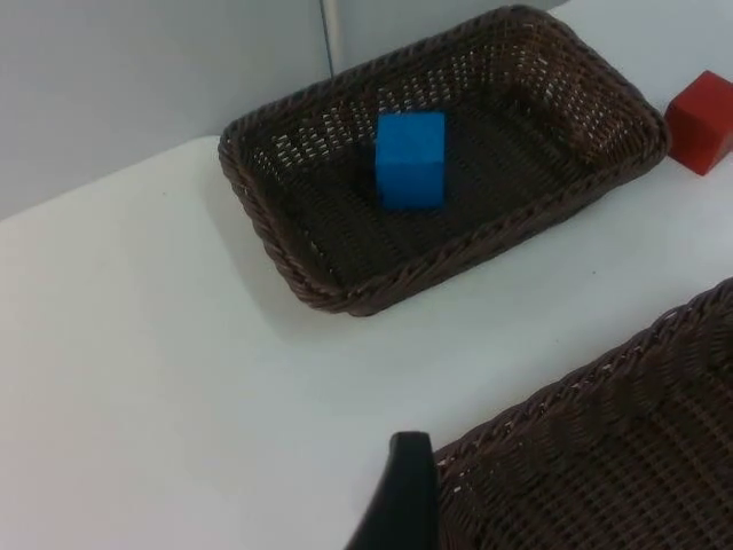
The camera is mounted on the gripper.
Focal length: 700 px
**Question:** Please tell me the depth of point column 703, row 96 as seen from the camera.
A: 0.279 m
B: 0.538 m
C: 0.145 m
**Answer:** B

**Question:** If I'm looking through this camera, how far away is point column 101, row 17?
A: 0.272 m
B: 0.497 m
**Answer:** B

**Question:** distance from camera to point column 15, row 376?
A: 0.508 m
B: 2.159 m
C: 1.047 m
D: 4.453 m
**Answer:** A

